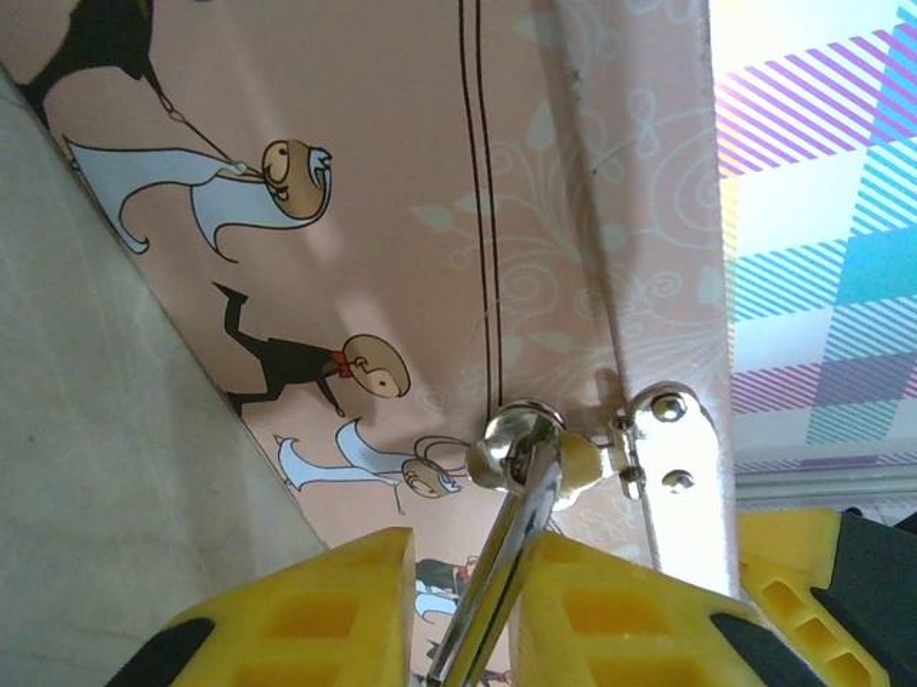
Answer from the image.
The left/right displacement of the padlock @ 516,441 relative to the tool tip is 1 centimetre right.
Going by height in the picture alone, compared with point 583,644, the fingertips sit higher.
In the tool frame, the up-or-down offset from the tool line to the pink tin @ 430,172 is 6 centimetres up.
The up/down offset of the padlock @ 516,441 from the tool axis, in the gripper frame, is 2 centimetres up.
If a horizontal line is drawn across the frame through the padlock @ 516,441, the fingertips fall below it.
